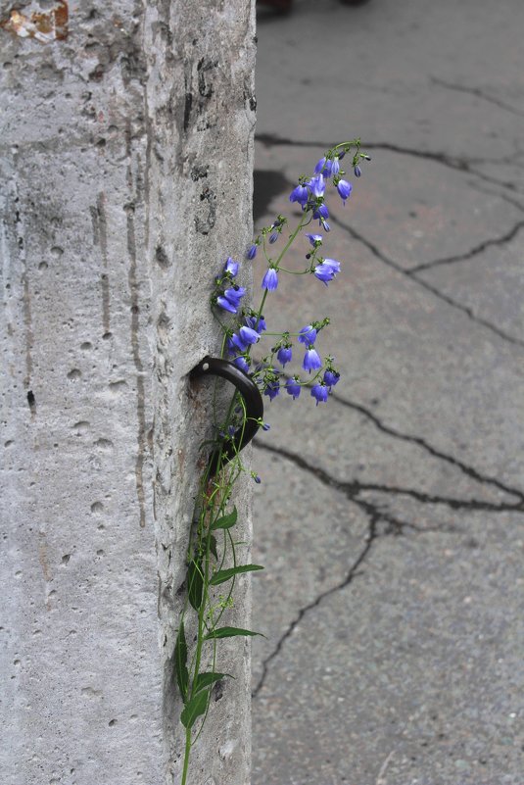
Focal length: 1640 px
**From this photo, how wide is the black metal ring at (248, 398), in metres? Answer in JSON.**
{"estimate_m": 0.08}

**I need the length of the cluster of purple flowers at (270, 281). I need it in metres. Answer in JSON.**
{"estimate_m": 0.26}

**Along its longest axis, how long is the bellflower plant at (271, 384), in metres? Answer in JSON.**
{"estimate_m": 0.61}

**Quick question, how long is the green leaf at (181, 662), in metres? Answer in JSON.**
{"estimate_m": 0.07}

